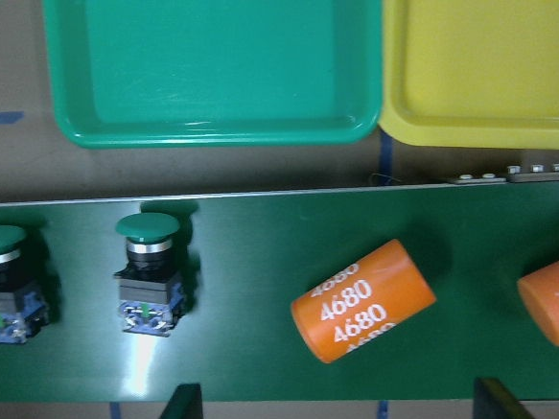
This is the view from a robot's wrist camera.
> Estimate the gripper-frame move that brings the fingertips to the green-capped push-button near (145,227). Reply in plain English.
Your fingertips get to the green-capped push-button near (145,227) if you move the hand 115 mm to the left, 48 mm up and 135 mm forward.
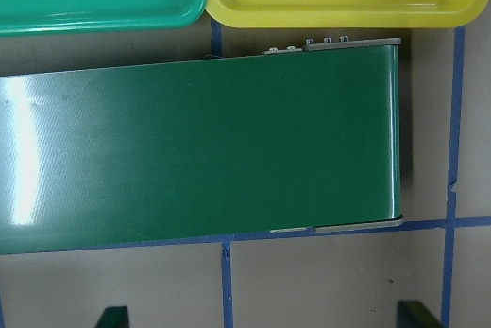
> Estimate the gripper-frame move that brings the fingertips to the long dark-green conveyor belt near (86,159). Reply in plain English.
Your fingertips get to the long dark-green conveyor belt if you move the hand 132 mm to the left, 35 mm up and 215 mm forward.
